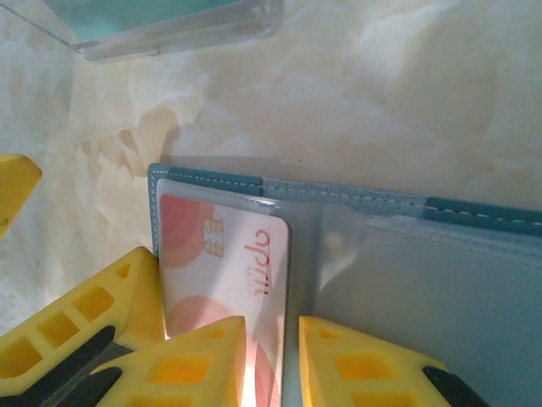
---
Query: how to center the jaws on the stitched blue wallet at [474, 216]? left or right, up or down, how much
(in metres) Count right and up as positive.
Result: (+0.042, +0.040)
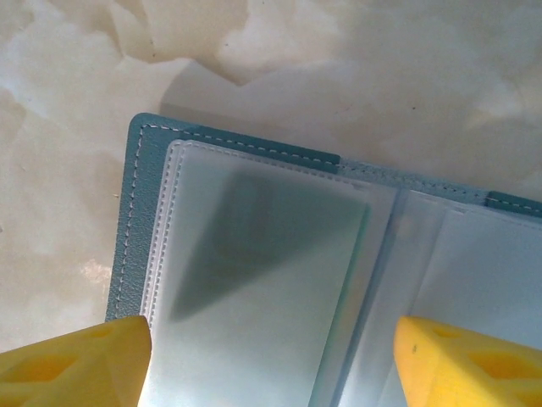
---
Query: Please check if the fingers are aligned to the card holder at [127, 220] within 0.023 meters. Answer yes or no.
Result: No.
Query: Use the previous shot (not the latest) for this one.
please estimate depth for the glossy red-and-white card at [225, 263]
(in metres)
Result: 0.102
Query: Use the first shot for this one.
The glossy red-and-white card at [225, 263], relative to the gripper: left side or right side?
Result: left
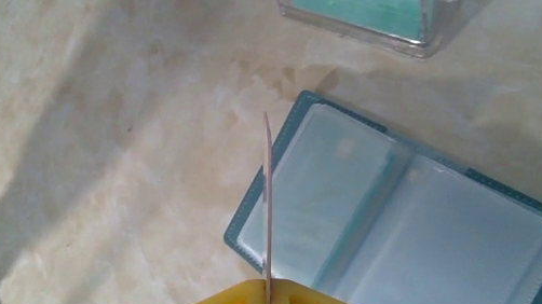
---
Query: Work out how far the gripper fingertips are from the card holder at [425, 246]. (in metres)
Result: 0.125
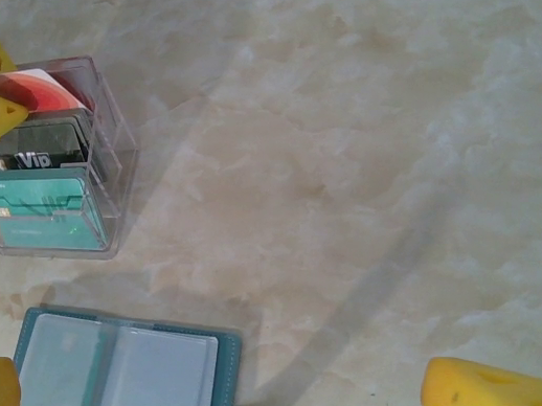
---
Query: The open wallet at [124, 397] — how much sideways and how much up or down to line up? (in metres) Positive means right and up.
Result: (-0.057, -0.131)
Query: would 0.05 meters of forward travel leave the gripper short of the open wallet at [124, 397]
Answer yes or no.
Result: Yes.
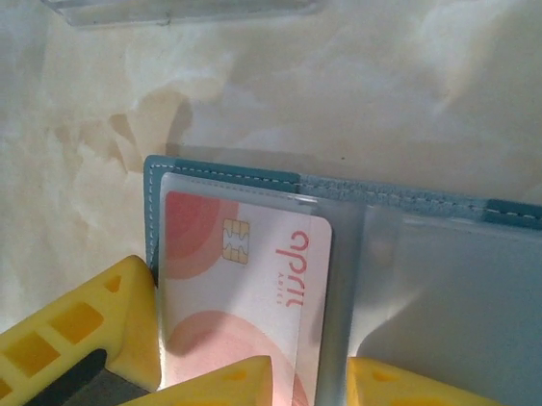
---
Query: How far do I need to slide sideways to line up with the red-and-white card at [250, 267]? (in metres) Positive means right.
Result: -0.016
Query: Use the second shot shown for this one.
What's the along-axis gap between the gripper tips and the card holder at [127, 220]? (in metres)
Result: 0.016
